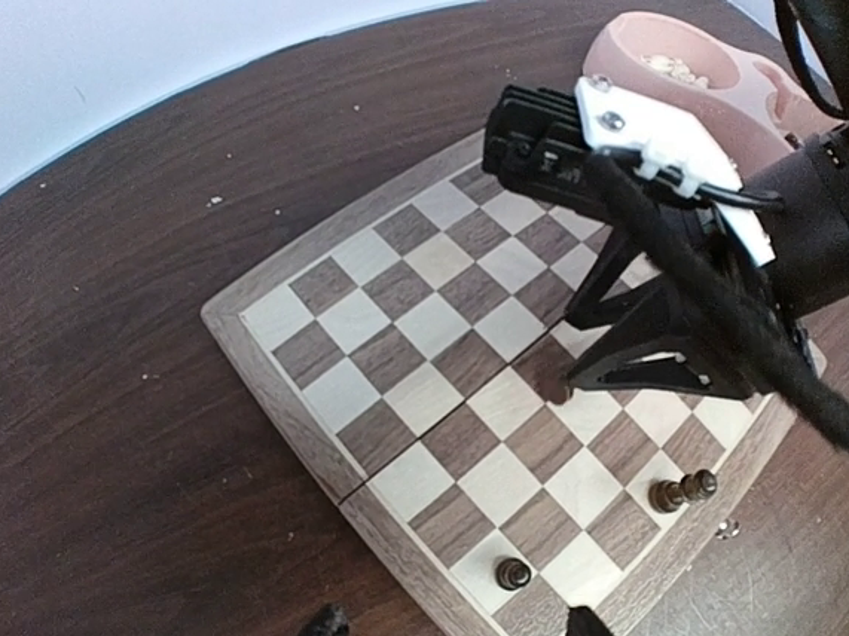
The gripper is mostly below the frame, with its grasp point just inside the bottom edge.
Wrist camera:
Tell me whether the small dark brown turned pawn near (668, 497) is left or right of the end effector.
right
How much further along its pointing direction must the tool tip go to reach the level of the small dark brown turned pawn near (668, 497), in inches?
4.6 in
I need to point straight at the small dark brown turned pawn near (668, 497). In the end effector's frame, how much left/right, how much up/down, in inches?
4.0 in to the right, 2.4 in down
